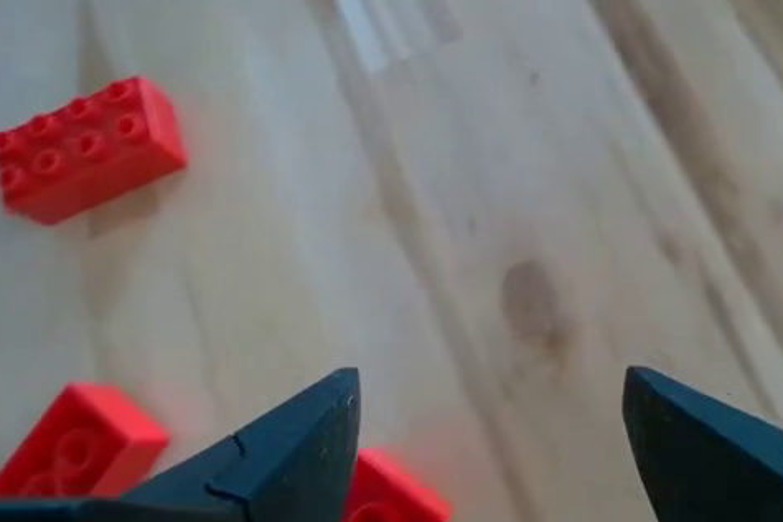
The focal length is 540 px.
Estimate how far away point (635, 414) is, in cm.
10.0
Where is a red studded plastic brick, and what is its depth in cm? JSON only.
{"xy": [394, 519], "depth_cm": 14.8}
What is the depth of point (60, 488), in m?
0.164
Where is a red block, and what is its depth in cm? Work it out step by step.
Pixel: (94, 149)
Edges: (0, 190), (173, 113)
Apparent span = sqrt((173 - 0)**2 + (190 - 113)**2) = 189 px
Physical span ~ 6.5 cm
Depth = focal length * physical span / apparent span = 540 * 6.5 / 189 = 18.6 cm
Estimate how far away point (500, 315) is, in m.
0.177
